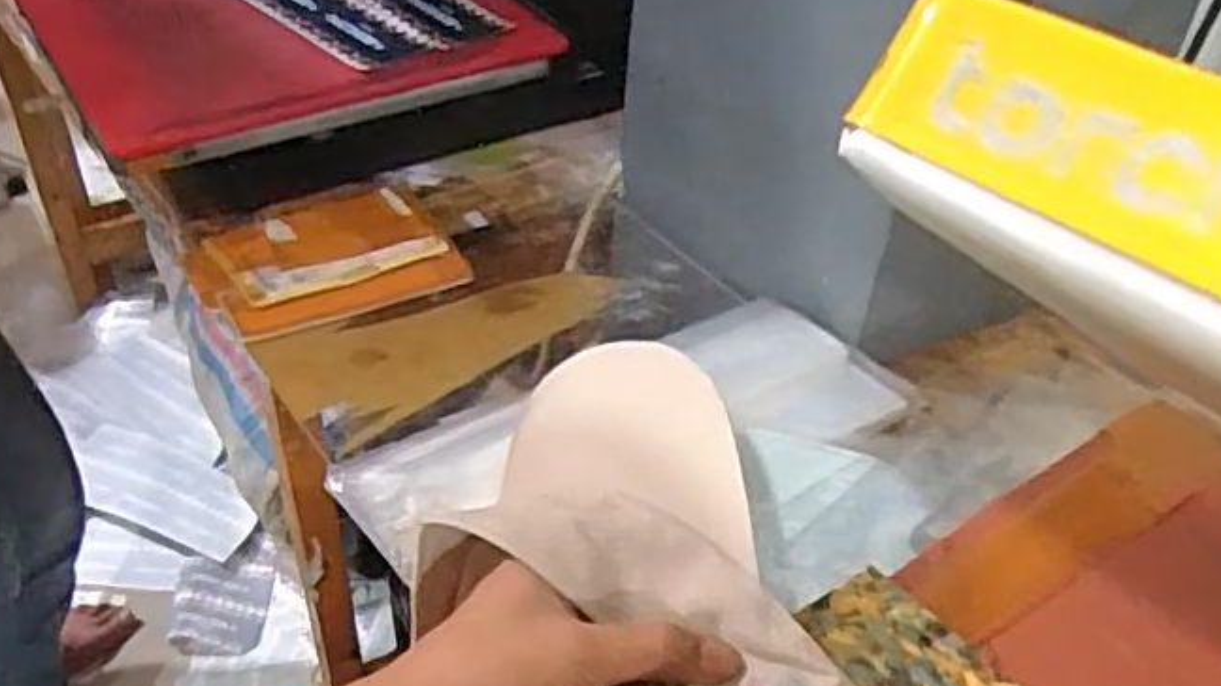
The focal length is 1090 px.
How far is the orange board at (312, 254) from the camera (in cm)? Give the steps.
Endpoints: (201, 297), (441, 230)
Physical size ≈ 19.6 cm
Size in the image = √((441 − 201)² + (297 − 230)²) = 249 px
Distance = focal length × physical size / size in the image = 1090 × 19.6 / 249 = 85.8 cm
